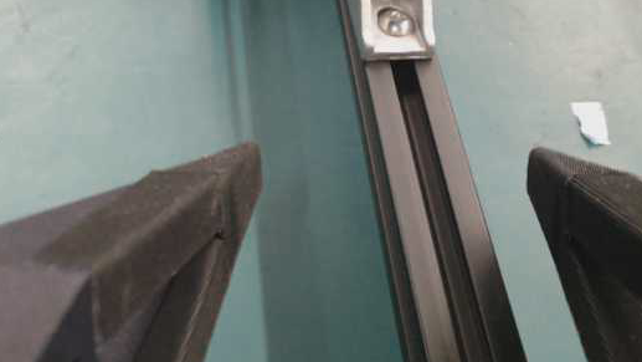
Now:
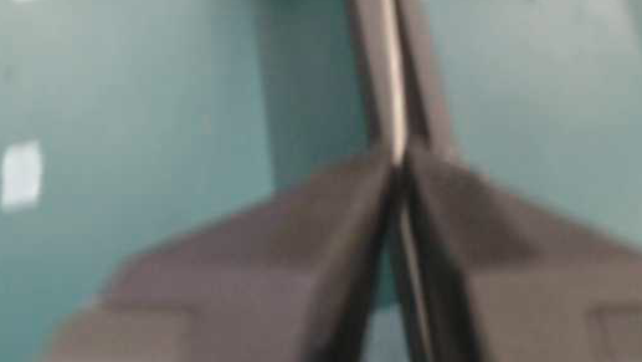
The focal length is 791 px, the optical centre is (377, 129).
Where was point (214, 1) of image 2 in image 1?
[207, 146]
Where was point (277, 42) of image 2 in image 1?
[281, 196]
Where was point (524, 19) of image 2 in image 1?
hidden
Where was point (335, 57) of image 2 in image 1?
[353, 215]
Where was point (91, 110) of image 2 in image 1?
hidden
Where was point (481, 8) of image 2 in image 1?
hidden
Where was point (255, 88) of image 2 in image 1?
[251, 253]
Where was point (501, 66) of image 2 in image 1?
hidden
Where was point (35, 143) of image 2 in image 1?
out of view
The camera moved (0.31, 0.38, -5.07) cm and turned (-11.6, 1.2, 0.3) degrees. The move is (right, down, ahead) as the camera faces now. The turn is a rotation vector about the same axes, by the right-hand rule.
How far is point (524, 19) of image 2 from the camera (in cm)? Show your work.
In image 1: hidden, so can't triangulate
Depth ≈ 28.5 cm
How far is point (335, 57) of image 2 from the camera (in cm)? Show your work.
In image 1: (353, 215)
Lens distortion: small
With the camera's turn undone = (353, 215) rotated by (11.6, -1.2, -0.3) degrees = (336, 54)
Disparity in y = 54 - 57 = -3 px, too small to triangulate
Depth ≈ 26.3 cm
